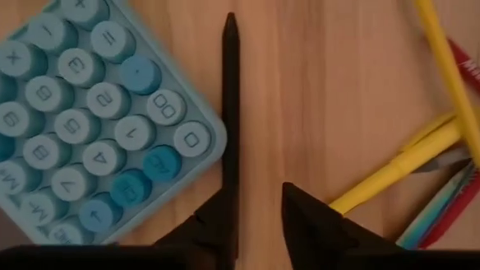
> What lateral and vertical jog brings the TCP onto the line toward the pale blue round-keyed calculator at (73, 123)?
Go 87 mm to the left and 25 mm up.
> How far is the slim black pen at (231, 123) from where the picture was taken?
Estimated at 147 mm.
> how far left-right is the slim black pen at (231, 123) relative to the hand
From here, 15 mm to the left.
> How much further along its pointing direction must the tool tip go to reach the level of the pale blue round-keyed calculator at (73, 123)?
Approx. 23 mm.
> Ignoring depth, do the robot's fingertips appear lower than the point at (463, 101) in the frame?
Yes.
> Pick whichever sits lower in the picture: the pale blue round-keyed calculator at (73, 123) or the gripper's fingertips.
In the picture, the gripper's fingertips appear lower than the pale blue round-keyed calculator at (73, 123).
